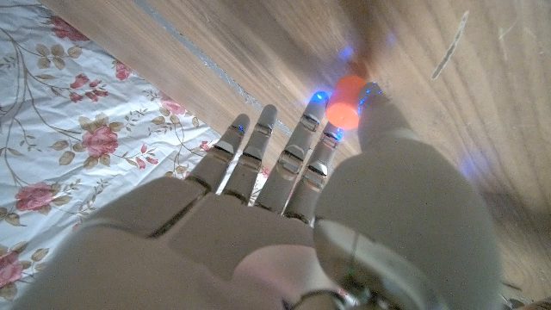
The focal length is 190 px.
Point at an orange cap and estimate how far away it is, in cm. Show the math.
Pixel: (348, 100)
Edges: (340, 128), (349, 75)
Size in pixels = sqrt((349 - 340)^2 + (128 - 75)^2) = 54 px
Real size: about 3.7 cm
Distance from the camera = focal length * real size / size in pixels = 190 * 3.7 / 54 = 13.0 cm
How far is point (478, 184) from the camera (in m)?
0.185
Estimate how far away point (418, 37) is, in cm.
10.8
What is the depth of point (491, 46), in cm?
9.7
